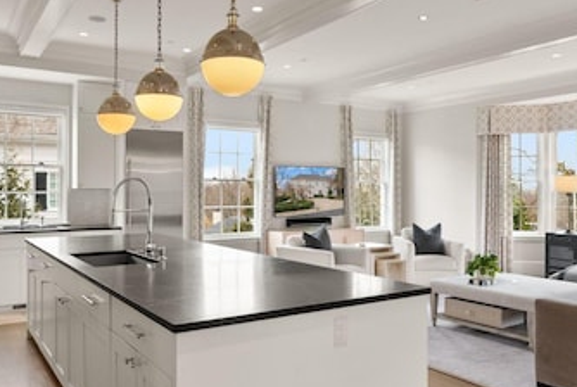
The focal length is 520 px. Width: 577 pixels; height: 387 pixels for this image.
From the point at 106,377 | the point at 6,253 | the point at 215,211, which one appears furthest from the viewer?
the point at 215,211

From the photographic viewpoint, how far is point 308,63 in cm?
671

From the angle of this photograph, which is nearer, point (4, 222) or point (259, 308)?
point (259, 308)

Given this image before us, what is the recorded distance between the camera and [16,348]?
14.2ft

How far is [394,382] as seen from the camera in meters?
2.24

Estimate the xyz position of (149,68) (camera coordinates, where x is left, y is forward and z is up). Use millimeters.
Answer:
(1764, 6474, 1575)

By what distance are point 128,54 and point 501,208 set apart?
19.0ft

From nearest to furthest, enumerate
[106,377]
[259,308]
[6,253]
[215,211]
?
[259,308]
[106,377]
[6,253]
[215,211]

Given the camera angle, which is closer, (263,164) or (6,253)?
(6,253)

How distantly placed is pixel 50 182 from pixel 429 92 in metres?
5.82

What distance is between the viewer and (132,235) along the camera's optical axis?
445 cm

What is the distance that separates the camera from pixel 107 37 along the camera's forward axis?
5.64 m

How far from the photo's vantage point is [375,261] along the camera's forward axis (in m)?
6.93

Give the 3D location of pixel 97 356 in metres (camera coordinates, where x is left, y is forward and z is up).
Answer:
(0.96, 2.53, -0.82)

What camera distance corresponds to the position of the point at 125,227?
6.42 m

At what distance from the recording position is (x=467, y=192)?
8.43 metres

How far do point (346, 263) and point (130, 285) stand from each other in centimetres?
497

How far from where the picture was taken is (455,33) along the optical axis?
5634 mm

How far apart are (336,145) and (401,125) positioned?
152cm

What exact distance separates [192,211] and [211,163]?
2.71 feet

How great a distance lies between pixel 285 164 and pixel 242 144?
30.2 inches

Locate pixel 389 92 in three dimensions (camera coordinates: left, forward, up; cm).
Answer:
(-161, 847, 163)
